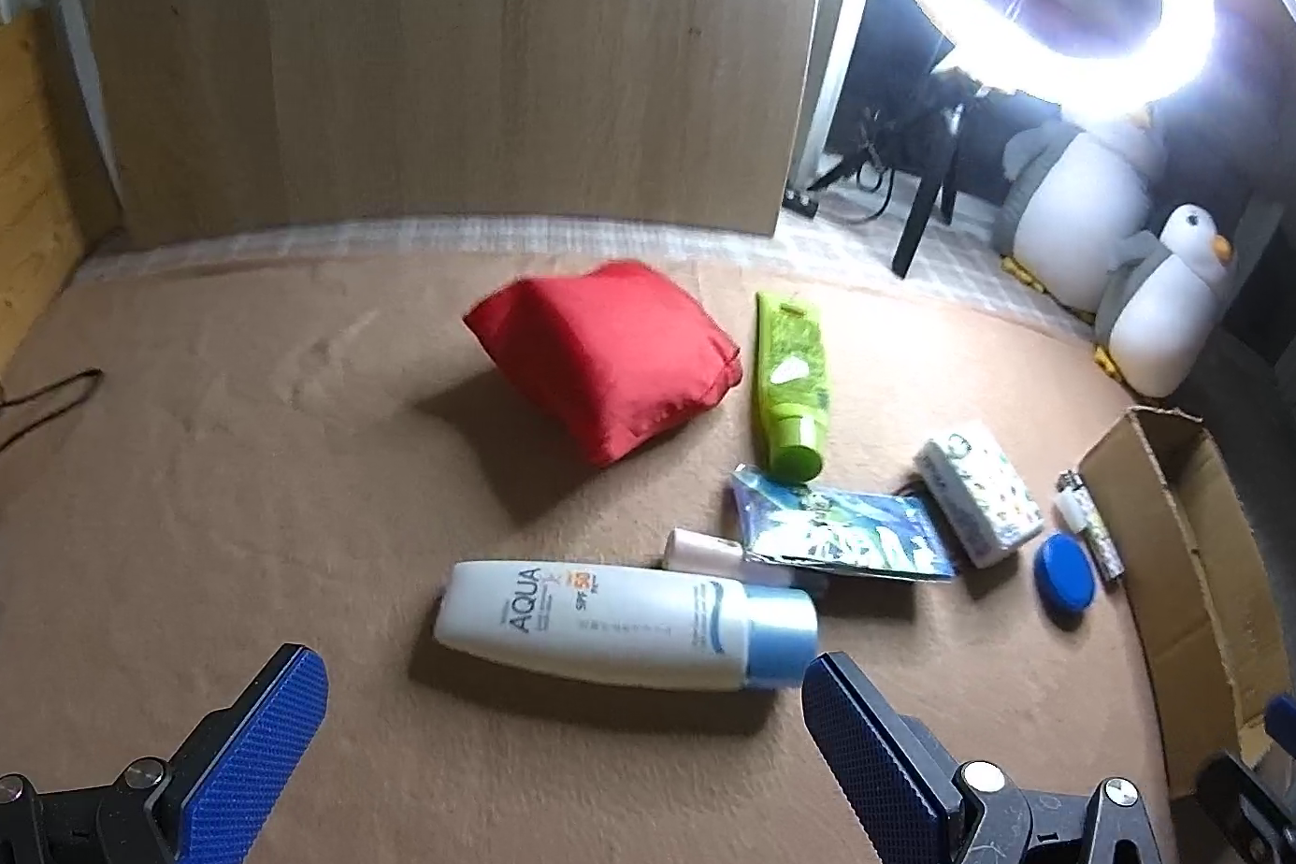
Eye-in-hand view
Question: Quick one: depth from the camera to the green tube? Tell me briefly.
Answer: About 32.5 cm.

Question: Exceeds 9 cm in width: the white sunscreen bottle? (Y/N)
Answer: N

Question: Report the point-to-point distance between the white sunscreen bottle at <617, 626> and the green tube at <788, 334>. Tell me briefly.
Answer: Around 22.0 cm, point to point.

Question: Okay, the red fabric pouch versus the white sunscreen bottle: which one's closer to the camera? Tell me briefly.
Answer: That would be the white sunscreen bottle.

